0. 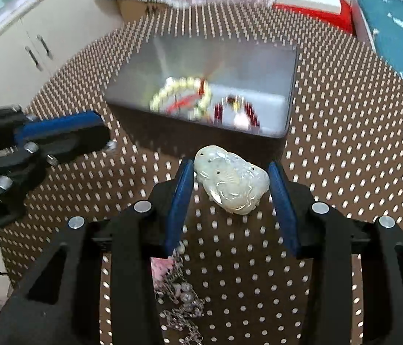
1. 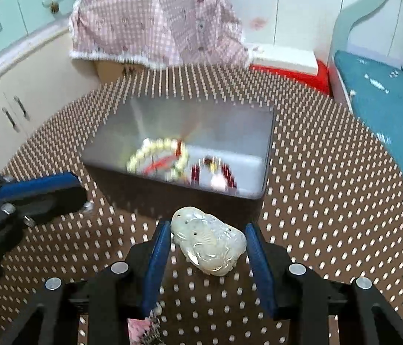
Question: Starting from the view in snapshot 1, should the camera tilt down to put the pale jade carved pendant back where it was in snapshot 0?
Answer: Yes

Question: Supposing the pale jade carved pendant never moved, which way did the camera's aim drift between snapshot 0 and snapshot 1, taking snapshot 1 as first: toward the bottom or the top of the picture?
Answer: The bottom

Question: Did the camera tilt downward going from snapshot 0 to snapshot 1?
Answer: No

